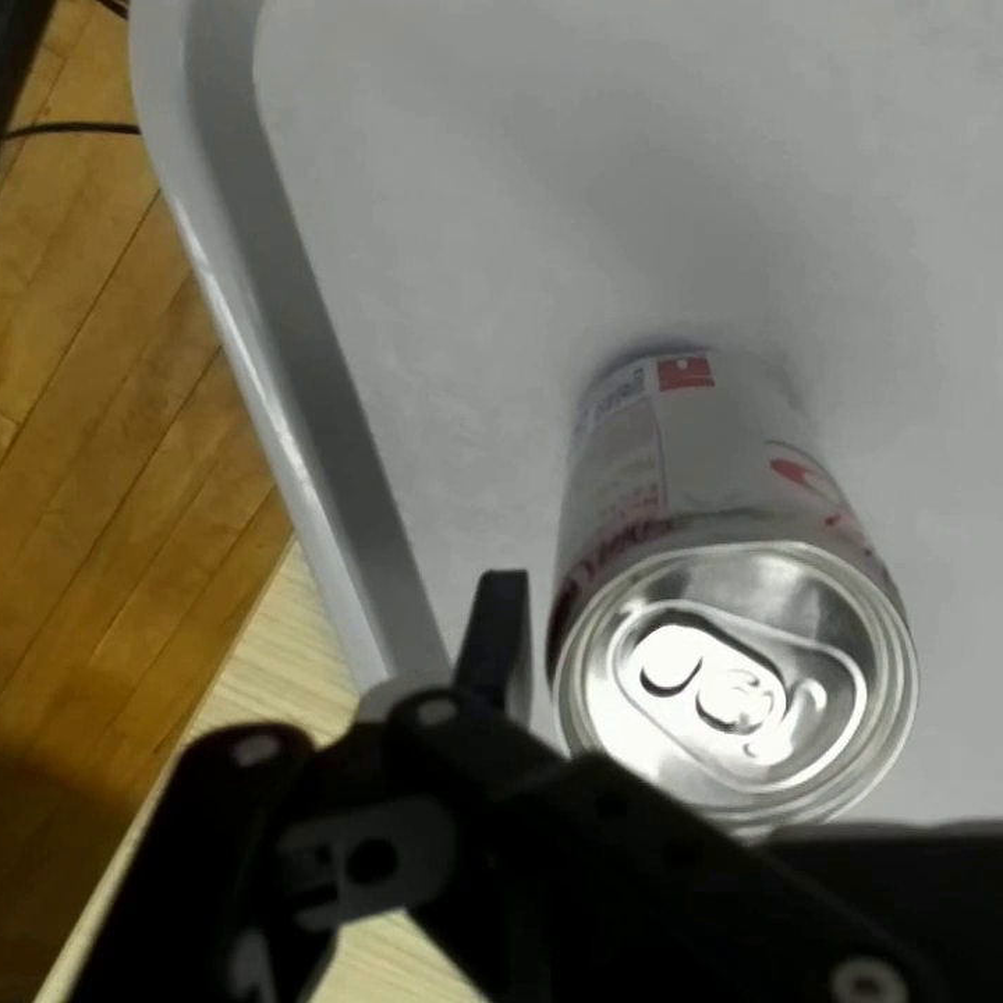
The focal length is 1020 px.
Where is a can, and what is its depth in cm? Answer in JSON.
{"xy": [732, 645], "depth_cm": 14.6}
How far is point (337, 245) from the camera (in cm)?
23.1
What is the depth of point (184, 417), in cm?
102.0
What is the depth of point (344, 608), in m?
0.25
